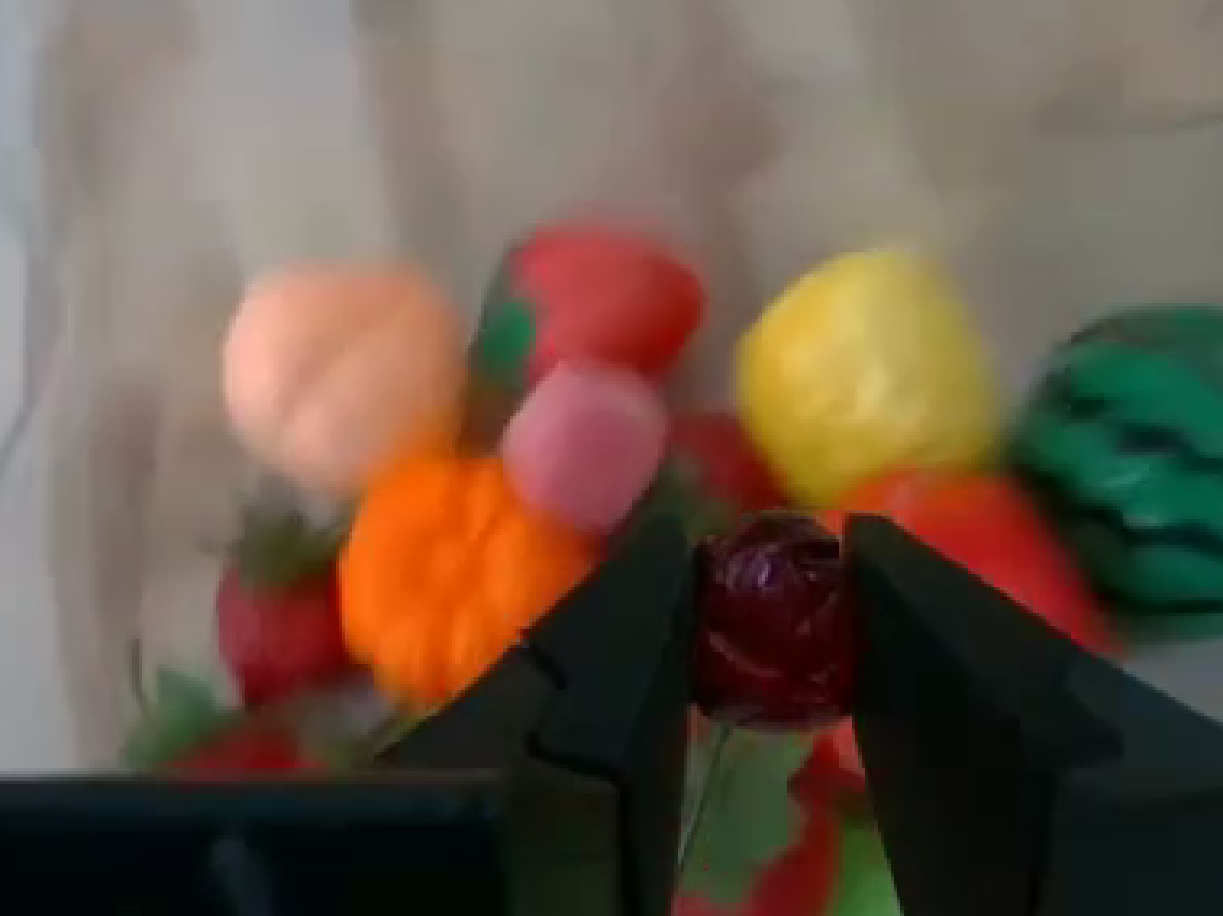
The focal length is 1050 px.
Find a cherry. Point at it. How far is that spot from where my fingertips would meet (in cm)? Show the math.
Where the fingertips would meet: pixel (763, 560), depth: about 11.0 cm
Cherry: pixel (776, 598), depth: about 9.7 cm
Forward = object depth - fingertip depth = 9.7 - 11.0 = -1.3 cm
Right of the fingertips: about 0.0 cm
Down from the fingertips: about 0.2 cm
Distance = sqrt(forward^2 + right^2 + down^2) = sqrt((-1.3)^2 + 0.0^2 + 0.2^2) = 1.3 cm
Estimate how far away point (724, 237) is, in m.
0.270
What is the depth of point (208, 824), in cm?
3.4
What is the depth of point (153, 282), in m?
0.280
